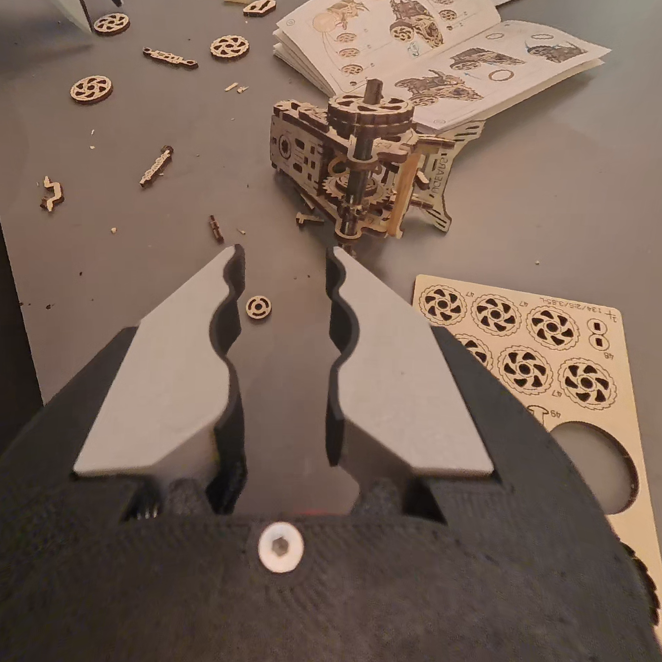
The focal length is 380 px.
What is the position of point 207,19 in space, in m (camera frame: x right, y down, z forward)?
(-0.111, -0.283, 0.301)

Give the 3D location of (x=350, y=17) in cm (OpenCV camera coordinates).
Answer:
(1.4, -23.4, 25.9)

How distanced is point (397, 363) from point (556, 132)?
0.245m

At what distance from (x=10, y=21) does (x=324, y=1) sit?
0.310 meters

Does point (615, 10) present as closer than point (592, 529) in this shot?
No

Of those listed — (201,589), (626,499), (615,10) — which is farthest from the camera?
(615,10)

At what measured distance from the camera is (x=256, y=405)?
6.76 inches

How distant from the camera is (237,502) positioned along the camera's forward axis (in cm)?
15.7

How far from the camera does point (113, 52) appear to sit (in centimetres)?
27.8

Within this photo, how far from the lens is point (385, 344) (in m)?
0.091

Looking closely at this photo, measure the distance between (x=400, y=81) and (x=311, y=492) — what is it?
25.7cm

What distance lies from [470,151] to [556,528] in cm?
23.3

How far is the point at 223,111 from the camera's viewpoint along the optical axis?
0.251 m

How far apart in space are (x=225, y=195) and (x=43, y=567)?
20.7 centimetres

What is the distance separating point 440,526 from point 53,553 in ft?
0.174

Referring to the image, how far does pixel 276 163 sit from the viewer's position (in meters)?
0.213

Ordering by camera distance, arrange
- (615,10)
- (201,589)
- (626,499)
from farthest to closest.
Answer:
(615,10), (626,499), (201,589)

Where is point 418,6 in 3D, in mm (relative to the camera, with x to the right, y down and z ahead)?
(67, -250, 273)

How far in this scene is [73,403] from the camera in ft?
0.228

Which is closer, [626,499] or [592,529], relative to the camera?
[592,529]

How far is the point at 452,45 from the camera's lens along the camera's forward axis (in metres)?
0.282

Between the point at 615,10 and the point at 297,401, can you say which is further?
the point at 615,10

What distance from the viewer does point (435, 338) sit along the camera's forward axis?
9.5cm
